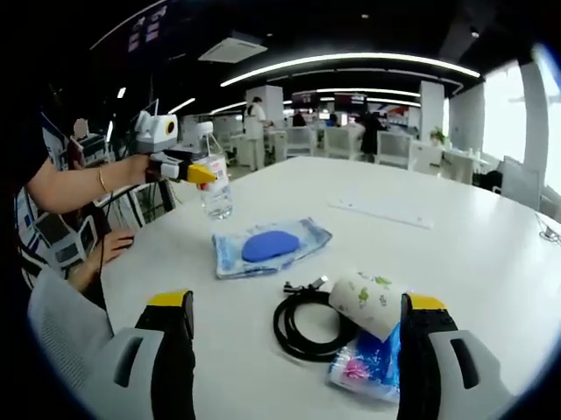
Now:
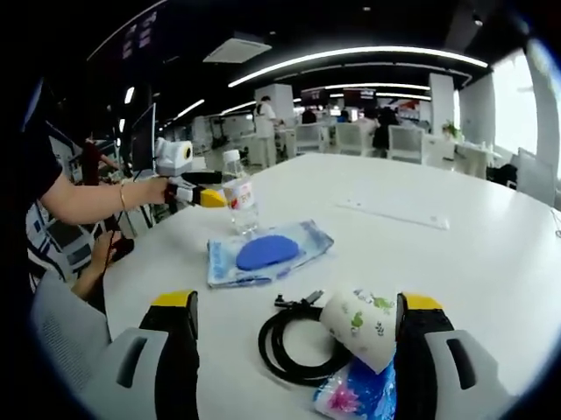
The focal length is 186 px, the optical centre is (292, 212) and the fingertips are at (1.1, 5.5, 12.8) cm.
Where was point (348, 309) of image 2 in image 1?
[354, 287]
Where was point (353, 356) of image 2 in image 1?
[360, 329]
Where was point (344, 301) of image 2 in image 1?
[350, 281]
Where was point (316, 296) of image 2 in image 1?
[321, 282]
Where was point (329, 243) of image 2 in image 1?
[328, 238]
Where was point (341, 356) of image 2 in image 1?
[347, 333]
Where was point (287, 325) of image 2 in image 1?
[297, 309]
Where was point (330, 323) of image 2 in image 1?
[339, 301]
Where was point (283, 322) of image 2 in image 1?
[293, 306]
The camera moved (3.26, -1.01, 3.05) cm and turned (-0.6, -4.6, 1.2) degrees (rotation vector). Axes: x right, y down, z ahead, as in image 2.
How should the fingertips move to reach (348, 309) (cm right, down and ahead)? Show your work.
Same point in image 1: (354, 287)
Lens distortion: noticeable, but triangulation still works here
Without the rotation = (354, 287) rotated by (0.6, 4.6, -1.2) degrees = (372, 286)
Disparity in x = 372 - 348 = 24 px
Pixels from centre = 372 - 292 = 80 px
Depth = (focal length * move right - pixels from centre * move ahead) / disparity = (186 * 3.26 - 80 * 3.05) / 24 = (606.36 - 244) / 24 = 362.36 / 24 = 15.1 cm
Right of the camera: about 5.2 cm
Down from the camera: about 9.0 cm
Offset = (right, down, depth) - fingertips = (5.2, 9.0, 15.1) - (1.1, 5.5, 12.8) = (4.1, 3.5, 2.3) cm
Between the fingers? no
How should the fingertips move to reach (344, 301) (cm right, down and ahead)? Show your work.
Same point in image 1: (350, 281)
Lens distortion: noticeable, but triangulation still works here
Without the rotation = (350, 281) rotated by (0.6, 4.6, -1.2) degrees = (368, 279)
Disparity in x = 368 - 344 = 24 px
Pixels from centre = 368 - 292 = 76 px
Depth = (focal length * move right - pixels from centre * move ahead) / disparity = (186 * 3.26 - 76 * 3.05) / 24 = (606.36 - 231.8) / 24 = 374.56 / 24 = 15.6 cm
Right of the camera: about 4.9 cm
Down from the camera: about 8.4 cm
Offset = (right, down, depth) - fingertips = (4.9, 8.4, 15.6) - (1.1, 5.5, 12.8) = (3.8, 2.9, 2.8) cm
Between the fingers? no
